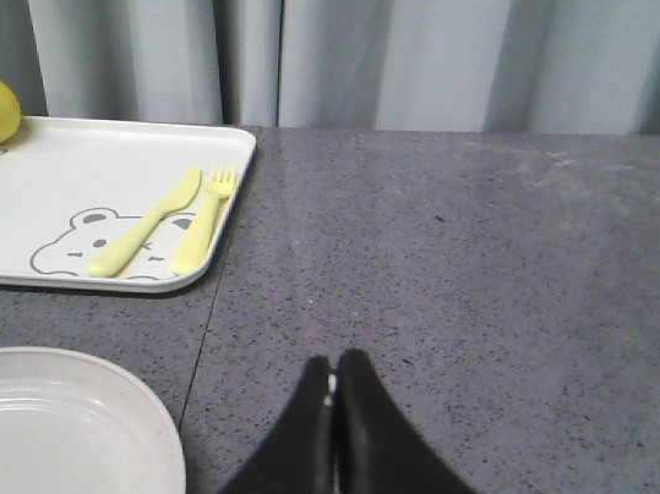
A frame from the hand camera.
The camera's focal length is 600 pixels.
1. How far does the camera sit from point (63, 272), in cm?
41.8 centimeters
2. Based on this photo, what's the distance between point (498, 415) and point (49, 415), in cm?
23.6 centimeters
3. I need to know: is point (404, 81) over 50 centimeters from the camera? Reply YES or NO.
YES
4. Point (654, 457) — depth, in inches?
12.2 inches
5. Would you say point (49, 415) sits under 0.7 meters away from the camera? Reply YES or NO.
YES
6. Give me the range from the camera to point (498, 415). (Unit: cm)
33.0 centimeters
